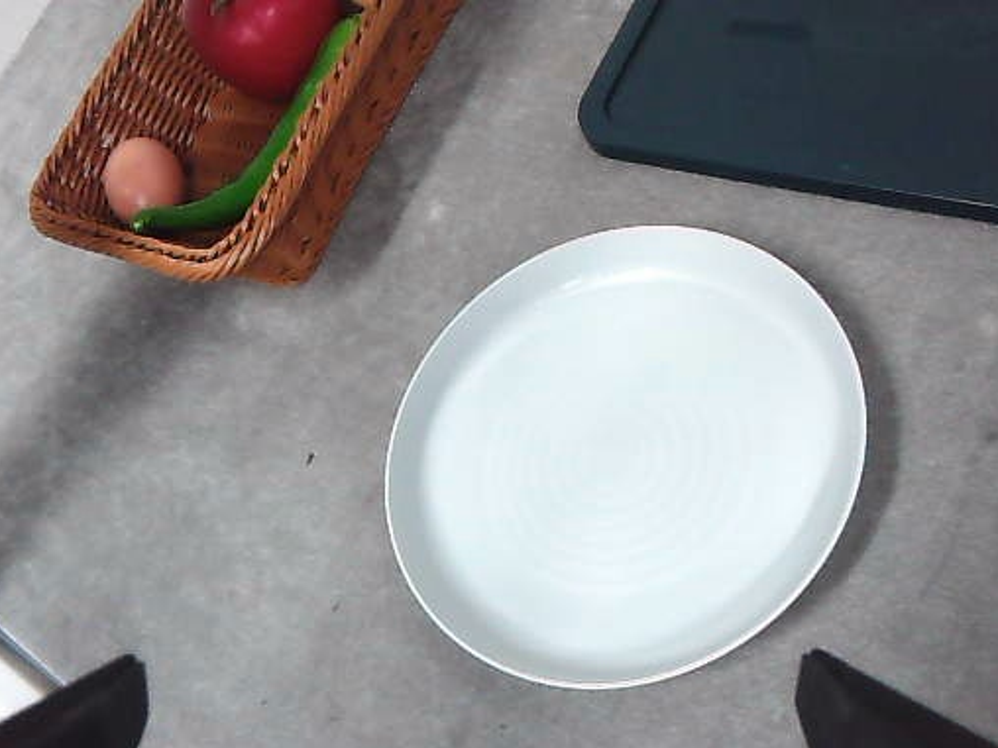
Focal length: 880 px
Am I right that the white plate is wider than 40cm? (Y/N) N
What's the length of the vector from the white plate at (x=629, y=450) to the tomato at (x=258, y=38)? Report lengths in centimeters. 30.7cm
